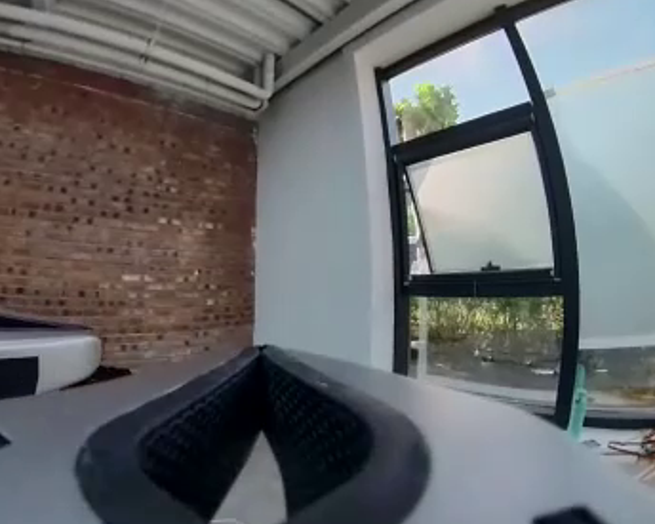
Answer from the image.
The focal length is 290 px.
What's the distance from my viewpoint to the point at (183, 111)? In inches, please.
Approximately 71.3 in
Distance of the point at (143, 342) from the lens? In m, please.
Approximately 1.652 m
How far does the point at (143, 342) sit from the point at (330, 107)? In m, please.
Approximately 2.018 m
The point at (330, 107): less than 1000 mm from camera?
No
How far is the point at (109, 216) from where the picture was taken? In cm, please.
Approximately 146.6 cm
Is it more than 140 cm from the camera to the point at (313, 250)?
Yes
